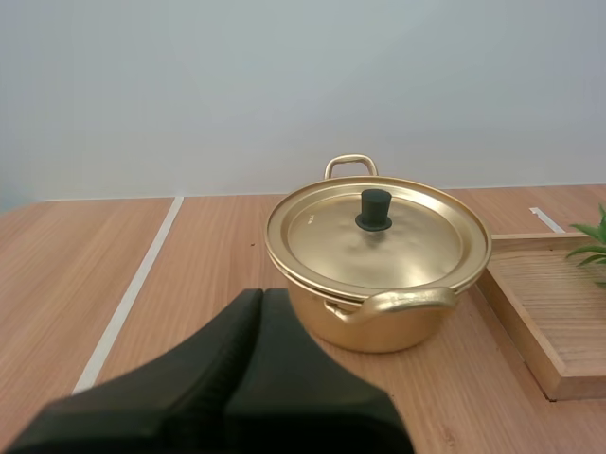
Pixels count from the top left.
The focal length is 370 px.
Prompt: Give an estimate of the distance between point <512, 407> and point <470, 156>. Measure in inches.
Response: Around 13.0 inches

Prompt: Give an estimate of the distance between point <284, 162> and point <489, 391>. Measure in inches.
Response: Around 13.3 inches

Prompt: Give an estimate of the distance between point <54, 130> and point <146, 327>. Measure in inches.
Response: Around 11.9 inches

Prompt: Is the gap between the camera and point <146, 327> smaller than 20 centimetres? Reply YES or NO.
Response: NO

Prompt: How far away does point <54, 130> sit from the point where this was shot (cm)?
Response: Around 44.2 centimetres

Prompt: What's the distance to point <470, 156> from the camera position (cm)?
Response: Around 48.2 centimetres

